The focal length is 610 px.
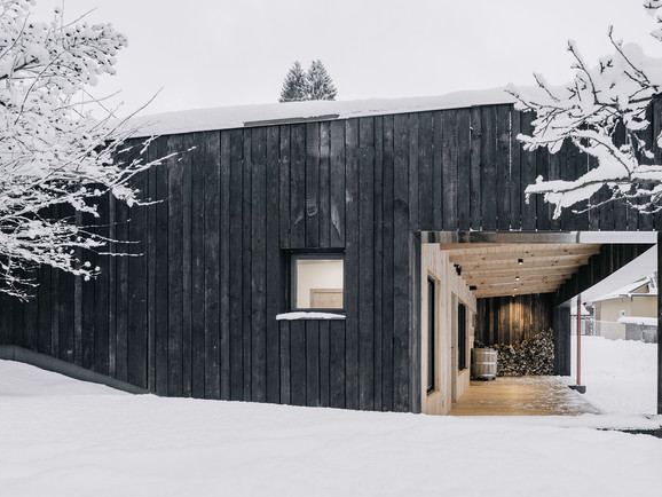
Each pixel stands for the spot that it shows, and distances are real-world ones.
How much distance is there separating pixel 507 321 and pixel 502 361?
3.98ft

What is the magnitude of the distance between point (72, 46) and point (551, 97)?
365cm

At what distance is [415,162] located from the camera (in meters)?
6.33

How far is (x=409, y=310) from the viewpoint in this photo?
20.4ft

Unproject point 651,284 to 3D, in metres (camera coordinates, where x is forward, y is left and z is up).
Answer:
(34.67, -18.38, -2.07)

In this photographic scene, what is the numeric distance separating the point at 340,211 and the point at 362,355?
1.52 meters

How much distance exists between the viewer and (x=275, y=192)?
668 centimetres

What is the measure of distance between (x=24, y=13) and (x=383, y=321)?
4.08 m

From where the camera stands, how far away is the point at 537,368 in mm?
17459

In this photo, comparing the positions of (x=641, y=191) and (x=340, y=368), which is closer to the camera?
(x=641, y=191)

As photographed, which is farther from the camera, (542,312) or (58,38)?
(542,312)

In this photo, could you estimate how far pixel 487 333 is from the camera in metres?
18.2

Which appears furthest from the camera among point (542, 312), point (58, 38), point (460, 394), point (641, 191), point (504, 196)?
point (542, 312)

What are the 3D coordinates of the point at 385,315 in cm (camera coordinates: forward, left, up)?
(627, -56, -69)

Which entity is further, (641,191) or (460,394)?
(460,394)

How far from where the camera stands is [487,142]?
20.2 ft

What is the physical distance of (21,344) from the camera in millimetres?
7388

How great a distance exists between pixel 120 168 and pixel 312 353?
10.1 ft

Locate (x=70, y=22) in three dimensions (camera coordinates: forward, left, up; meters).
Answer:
(4.95, 2.05, 1.78)

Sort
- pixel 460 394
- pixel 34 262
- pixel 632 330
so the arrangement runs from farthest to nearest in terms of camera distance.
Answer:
1. pixel 632 330
2. pixel 460 394
3. pixel 34 262

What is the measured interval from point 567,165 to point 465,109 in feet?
3.80

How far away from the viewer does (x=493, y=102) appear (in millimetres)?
6153

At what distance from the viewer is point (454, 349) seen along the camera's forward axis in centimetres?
1122
